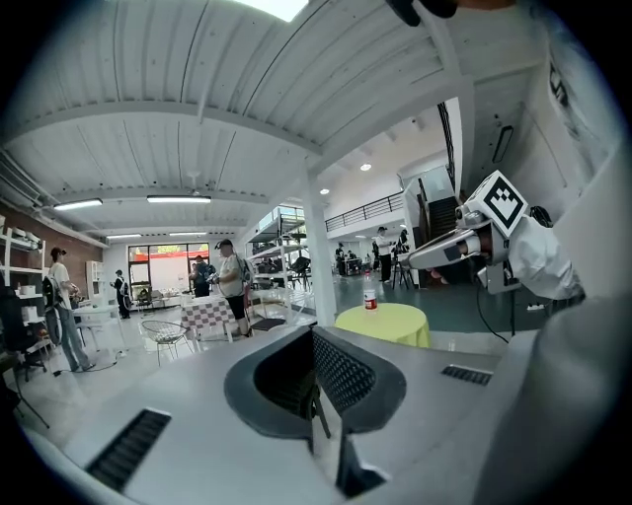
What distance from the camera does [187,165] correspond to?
1718mm

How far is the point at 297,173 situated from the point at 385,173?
20.312 ft

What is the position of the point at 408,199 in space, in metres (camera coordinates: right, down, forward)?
(2.220, -1.256, 3.043)

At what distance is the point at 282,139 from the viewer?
60.93 inches

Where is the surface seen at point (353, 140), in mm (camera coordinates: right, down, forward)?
(508, -1454, 1618)

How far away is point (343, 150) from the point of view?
1.811 meters

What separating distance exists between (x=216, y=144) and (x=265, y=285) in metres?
2.924

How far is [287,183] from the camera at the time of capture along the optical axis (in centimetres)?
276.5

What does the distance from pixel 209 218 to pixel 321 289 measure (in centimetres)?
411.9

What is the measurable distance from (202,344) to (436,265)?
2.978m

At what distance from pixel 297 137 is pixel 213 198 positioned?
6.958 feet

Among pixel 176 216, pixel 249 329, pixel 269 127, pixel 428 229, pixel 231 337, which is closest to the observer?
pixel 269 127

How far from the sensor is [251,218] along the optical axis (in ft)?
14.790

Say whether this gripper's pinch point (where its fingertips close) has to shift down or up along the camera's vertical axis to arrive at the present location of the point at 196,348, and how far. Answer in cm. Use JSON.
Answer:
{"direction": "down", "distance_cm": 121.8}

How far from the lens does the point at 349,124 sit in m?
1.571

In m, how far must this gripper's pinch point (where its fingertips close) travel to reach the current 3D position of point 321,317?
2.201

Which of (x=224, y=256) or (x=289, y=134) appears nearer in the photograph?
(x=289, y=134)

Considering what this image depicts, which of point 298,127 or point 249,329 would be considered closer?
point 298,127

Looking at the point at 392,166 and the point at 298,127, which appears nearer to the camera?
the point at 298,127

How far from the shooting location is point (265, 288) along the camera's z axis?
11.022 ft

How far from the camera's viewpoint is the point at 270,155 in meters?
2.047

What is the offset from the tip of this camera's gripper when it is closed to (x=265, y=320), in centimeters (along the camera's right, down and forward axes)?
(-68.9, 89.2, 183.3)

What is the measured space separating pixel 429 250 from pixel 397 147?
27.677 ft

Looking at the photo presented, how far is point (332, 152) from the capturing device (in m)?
1.836

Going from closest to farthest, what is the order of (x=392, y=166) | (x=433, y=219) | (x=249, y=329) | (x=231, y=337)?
(x=231, y=337) → (x=249, y=329) → (x=433, y=219) → (x=392, y=166)

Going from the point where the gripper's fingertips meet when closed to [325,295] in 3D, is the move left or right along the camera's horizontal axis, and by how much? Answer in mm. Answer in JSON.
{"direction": "right", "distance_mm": 163}

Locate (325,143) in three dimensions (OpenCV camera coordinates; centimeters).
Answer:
(17.4, -161.9, 190.2)
